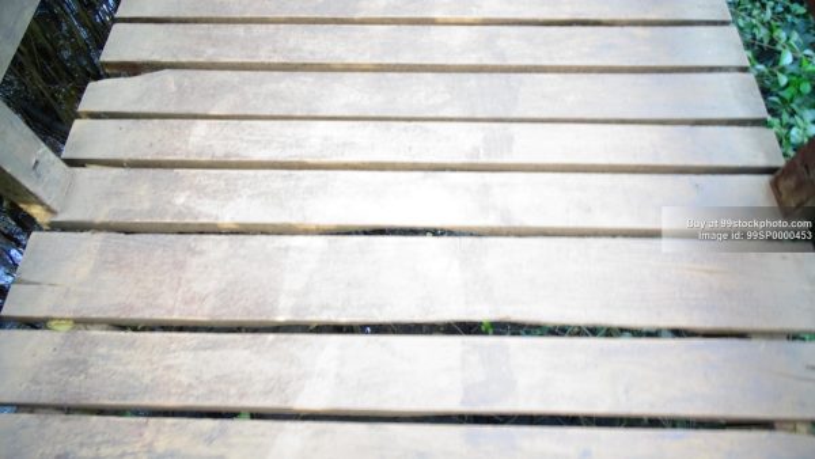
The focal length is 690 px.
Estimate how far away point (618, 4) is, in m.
1.34
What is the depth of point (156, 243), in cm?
113.0
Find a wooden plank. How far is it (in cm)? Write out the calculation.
Location: (394, 201)
Endpoints: (68, 201), (769, 201)
Span in the image = 769 - 68 = 701 px
Physical span: about 117.0 cm
Depth = focal length * physical span / span in the image = 690 * 117.0 / 701 = 115.2 cm
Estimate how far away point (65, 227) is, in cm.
115.9
